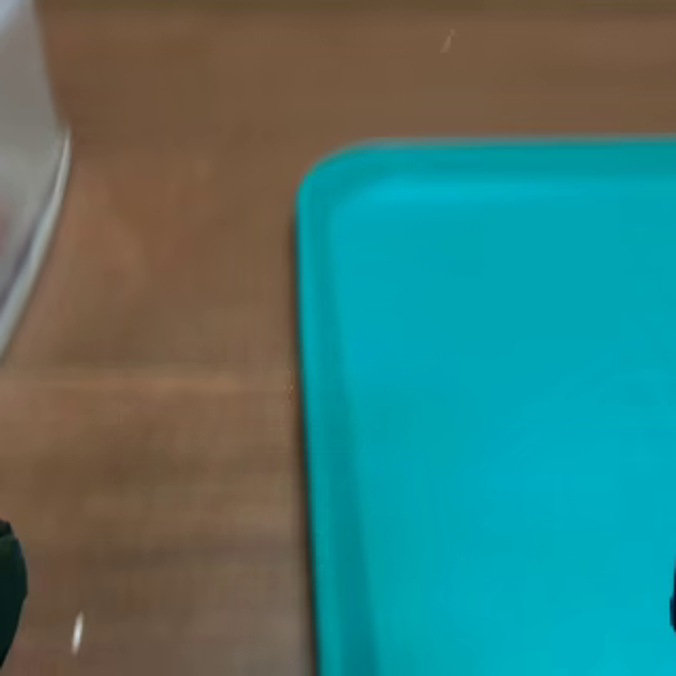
jaw tips to the teal tray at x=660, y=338 forward along the tool axis (centimeters) = 18
the teal tray L-R distance from jaws (centimeters; use signs: + is right) = +13
